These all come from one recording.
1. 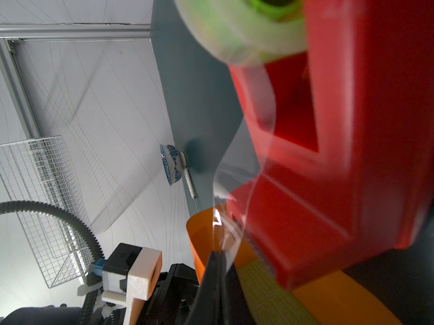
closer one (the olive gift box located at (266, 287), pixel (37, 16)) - the olive gift box located at (266, 287)
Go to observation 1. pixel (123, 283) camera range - 7 inches
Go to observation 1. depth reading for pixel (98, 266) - 7 inches
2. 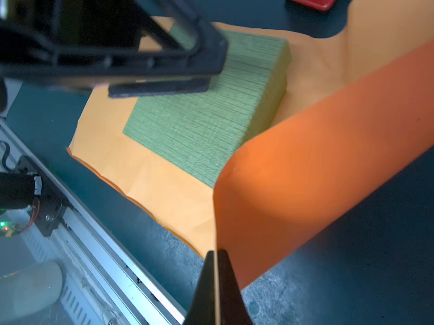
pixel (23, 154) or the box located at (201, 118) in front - the box located at (201, 118)
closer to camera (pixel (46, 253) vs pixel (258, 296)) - pixel (258, 296)
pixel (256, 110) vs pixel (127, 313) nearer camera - pixel (256, 110)
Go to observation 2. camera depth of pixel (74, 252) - 12 inches
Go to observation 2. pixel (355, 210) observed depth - 7 inches
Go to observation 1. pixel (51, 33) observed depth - 20 inches
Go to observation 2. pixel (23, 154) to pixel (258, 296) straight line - 21 inches
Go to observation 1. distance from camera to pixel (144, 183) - 27 inches
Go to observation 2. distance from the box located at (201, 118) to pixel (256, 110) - 2 inches
